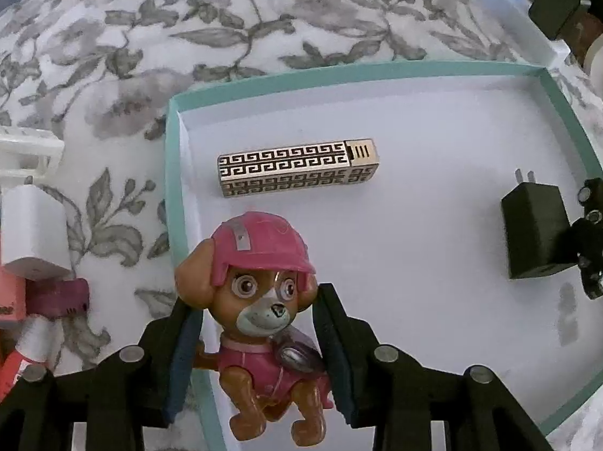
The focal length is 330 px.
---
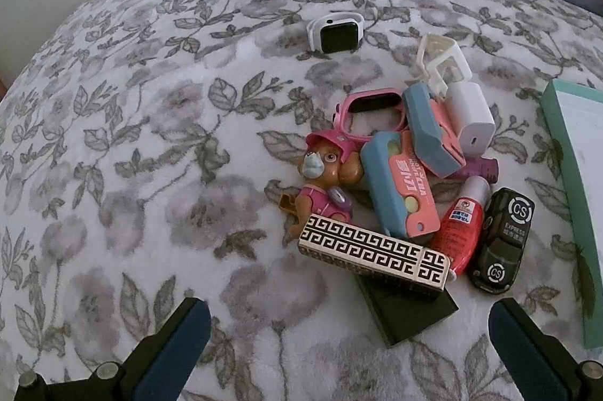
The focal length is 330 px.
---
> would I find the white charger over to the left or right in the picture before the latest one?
Left
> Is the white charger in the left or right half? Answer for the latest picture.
Right
